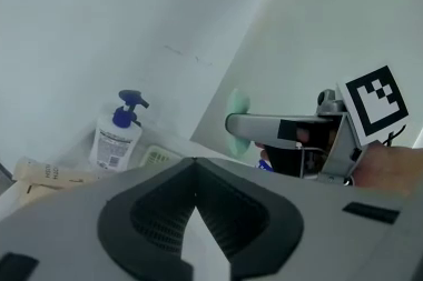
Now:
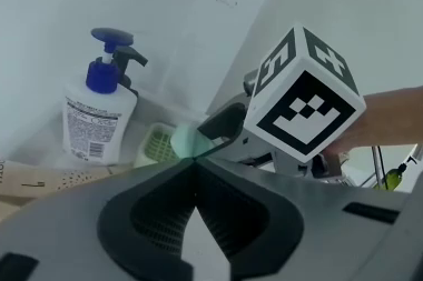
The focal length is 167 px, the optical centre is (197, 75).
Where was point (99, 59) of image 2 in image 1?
[121, 107]
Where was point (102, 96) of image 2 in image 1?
[122, 129]
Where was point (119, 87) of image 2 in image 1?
[132, 123]
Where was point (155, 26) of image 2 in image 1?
[154, 77]
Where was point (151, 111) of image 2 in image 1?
[150, 137]
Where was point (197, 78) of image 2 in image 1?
[184, 115]
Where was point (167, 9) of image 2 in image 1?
[163, 67]
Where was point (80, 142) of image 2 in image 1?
[104, 156]
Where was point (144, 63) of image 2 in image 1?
[146, 106]
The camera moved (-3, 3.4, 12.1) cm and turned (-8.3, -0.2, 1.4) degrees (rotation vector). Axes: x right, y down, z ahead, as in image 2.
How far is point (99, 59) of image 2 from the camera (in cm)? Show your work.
Same point in image 1: (121, 107)
Lens distortion: too large to triangulate
Estimated depth ~ 14.7 cm
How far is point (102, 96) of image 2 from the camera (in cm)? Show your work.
Same point in image 1: (122, 129)
Lens distortion: too large to triangulate
Estimated depth ~ 14.6 cm
